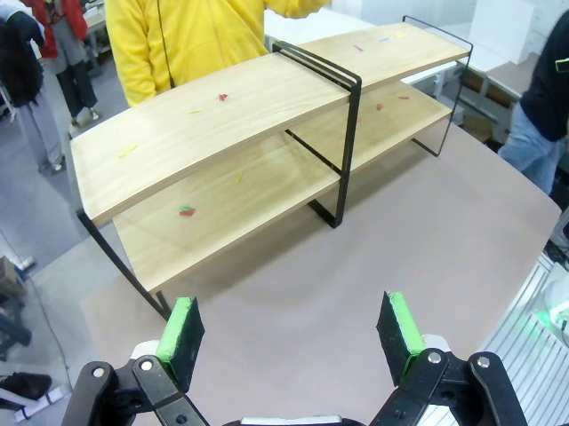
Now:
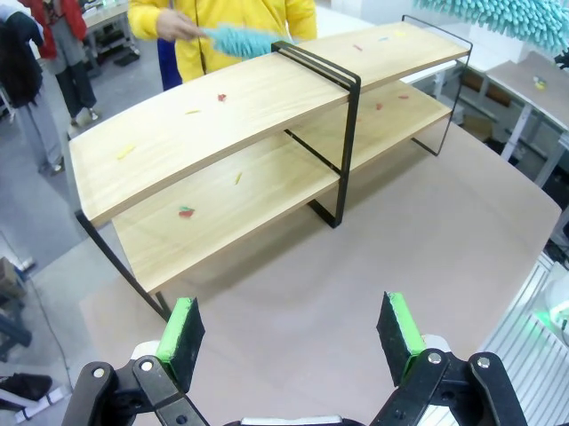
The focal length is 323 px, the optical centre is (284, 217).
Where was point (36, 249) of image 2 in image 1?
[36, 248]
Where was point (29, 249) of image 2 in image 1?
[30, 248]
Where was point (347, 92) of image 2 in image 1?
[348, 93]
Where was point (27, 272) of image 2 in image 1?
[27, 271]
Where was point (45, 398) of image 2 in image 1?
[45, 397]
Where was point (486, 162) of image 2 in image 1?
[487, 163]
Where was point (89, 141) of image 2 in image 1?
[90, 140]
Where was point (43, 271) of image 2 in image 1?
[43, 270]
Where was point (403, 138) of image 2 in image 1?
[403, 139]
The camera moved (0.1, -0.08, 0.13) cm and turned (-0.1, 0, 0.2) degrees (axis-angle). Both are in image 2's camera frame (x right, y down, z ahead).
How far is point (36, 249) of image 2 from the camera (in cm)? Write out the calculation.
In image 1: (36, 248)
Lens distortion: too large to triangulate
Estimated depth: about 157.1 cm
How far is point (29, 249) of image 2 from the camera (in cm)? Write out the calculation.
In image 1: (30, 248)
Lens distortion: too large to triangulate
Estimated depth: about 156.8 cm
